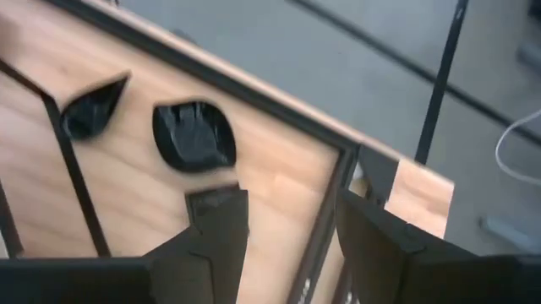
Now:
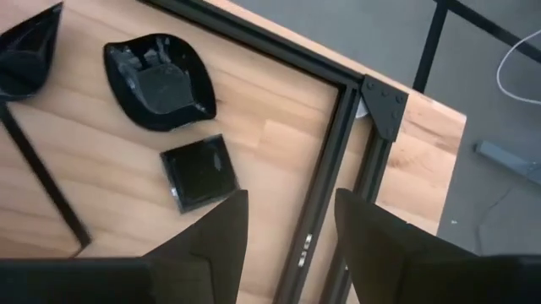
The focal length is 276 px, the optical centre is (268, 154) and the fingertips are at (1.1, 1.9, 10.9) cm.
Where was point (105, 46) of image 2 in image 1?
[155, 106]
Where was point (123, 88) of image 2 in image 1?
[164, 138]
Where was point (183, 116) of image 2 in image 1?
[208, 163]
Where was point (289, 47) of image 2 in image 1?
[299, 115]
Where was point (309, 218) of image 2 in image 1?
[309, 262]
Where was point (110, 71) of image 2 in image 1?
[156, 124]
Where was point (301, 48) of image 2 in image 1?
[309, 116]
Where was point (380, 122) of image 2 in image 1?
[375, 182]
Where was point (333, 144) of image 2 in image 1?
[333, 198]
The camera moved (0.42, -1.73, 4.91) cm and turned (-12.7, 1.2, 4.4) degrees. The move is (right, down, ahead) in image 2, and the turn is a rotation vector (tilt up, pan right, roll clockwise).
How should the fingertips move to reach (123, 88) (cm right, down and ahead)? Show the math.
Same point in image 1: (164, 138)
Lens distortion: small
Without the rotation = (164, 138) rotated by (12.7, -1.2, -4.4) degrees = (150, 83)
Shift in x = 150 − 123 = 27 px
Pixels from centre = 150 − 268 = -118 px
Depth = (focal length × move right − pixels from centre × move ahead) / shift = (276 × 0.42 − (-118) × 4.91) / 27 = (115.92 − (-579.38)) / 27 = 695.3 / 27 = 25.8 cm
Right of the camera = (x − centre x) × depth / focal length = (123 − 268) × 25.8 / 276 = -13.6 cm
Down from the camera = (y − centre y) × depth / focal length = (88 − 154) × 25.8 / 276 = -6.2 cm
Offset = (right, down, depth) − fingertips = (-13.6, -6.2, 25.8) − (1.1, 1.9, 10.9) = (-14.7, -8.1, 14.9) cm
Between the fingers? no
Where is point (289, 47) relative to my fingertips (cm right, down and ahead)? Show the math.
Same point in image 1: (299, 115)
Lens distortion: small
Without the rotation = (299, 115) rotated by (12.7, -1.2, -4.4) degrees = (289, 47)
Shift in x = 289 − 289 = 0 px, too small to triangulate
Estimated depth ≈ 29.6 cm
Right of the camera = (x − centre x) × depth / focal length = (289 − 268) × 29.6 / 276 = 2.3 cm
Down from the camera = (y − centre y) × depth / focal length = (47 − 154) × 29.6 / 276 = -11.5 cm
Offset = (right, down, depth) − fingertips = (2.3, -11.5, 29.6) − (1.1, 1.9, 10.9) = (1.2, -13.4, 18.7) cm
Between the fingers? no
